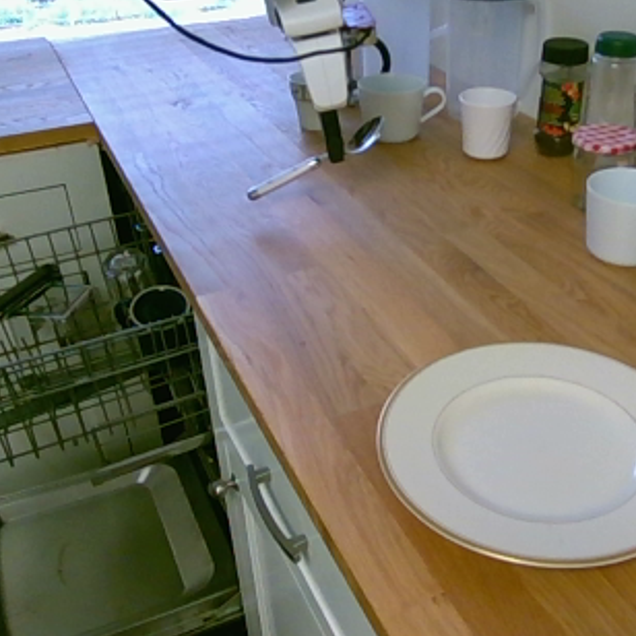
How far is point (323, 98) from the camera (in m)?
0.841
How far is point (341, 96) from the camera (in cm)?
84.4
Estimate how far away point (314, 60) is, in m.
0.823
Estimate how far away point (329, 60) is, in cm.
82.6
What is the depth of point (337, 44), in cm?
82.3
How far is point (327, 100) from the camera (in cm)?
84.3
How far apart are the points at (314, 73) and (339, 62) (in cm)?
2.8
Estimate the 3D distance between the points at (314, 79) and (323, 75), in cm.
1.0
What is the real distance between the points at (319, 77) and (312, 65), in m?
0.014
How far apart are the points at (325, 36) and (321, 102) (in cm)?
6.7
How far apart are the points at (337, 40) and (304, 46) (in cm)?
3.5
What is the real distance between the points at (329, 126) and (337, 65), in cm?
12.7
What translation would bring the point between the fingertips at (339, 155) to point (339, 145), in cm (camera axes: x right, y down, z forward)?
0.2, -0.9, -1.8
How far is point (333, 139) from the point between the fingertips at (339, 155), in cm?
3.0
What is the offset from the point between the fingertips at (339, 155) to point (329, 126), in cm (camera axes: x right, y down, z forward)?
-0.9, -2.7, -3.9
